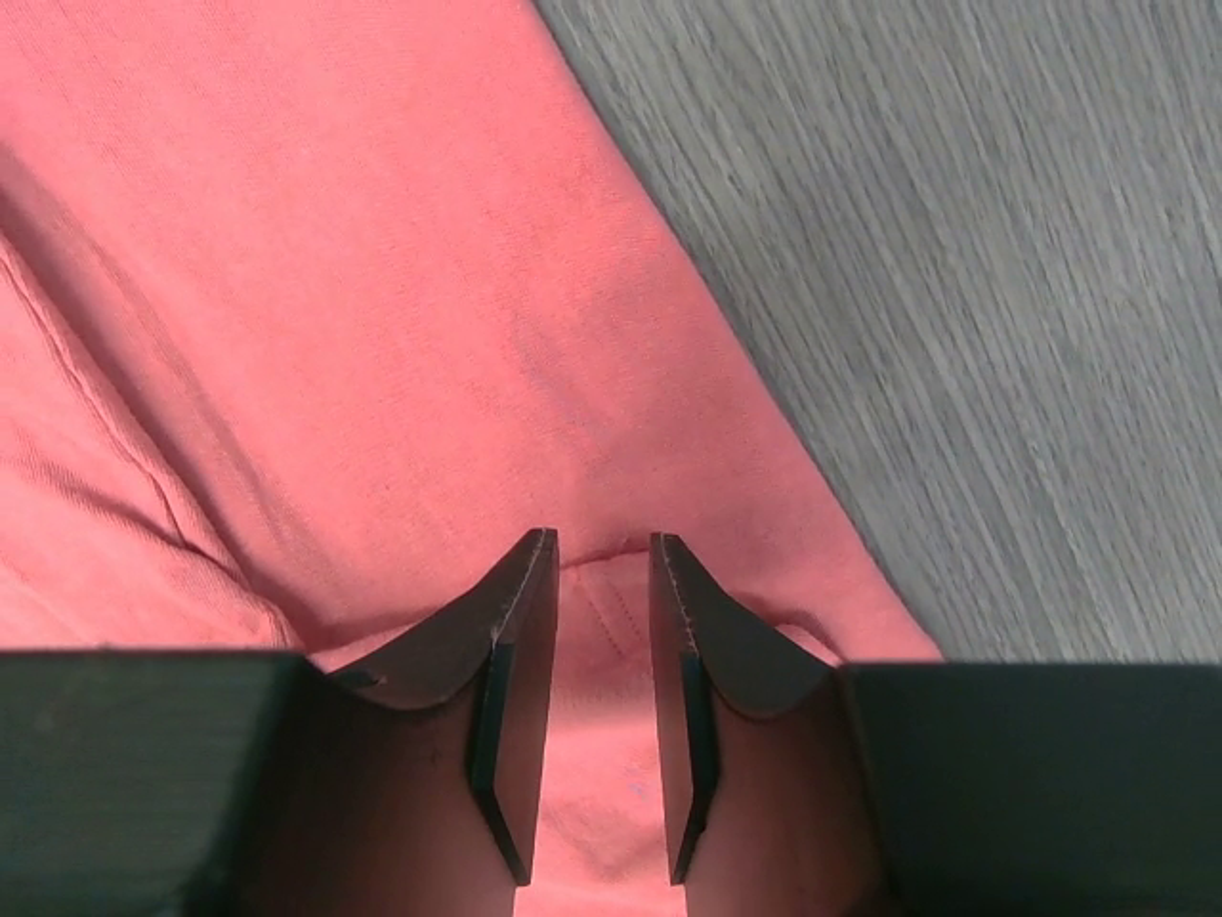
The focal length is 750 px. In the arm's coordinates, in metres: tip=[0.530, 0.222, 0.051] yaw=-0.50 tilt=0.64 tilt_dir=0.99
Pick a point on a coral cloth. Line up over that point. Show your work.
Coral cloth: pixel (354, 314)
Where the gripper would land: (594, 509)
Gap right in the picture ≈ -0.051 m
Gap up in the picture ≈ 0.044 m
Picture right, in the arm's axes = (cos(yaw), sin(yaw)) = (cos(-0.50), sin(-0.50)) = (0.878, -0.479)
Picture up, in the arm's axes = (-sin(yaw), cos(yaw)) = (0.479, 0.878)
Move = gap right × picture right + gap up × picture up = -0.051 × (0.878, -0.479) + 0.044 × (0.479, 0.878) = (-0.024, 0.063) m
Target = tip + move = (0.530, 0.222) + (-0.024, 0.063) = (0.506, 0.285) m
Length of the move = √((-0.024)² + 0.063²) = 0.067 m
Already lined up (within 0.02 m)? 0.067 ≥ 0.02, so no
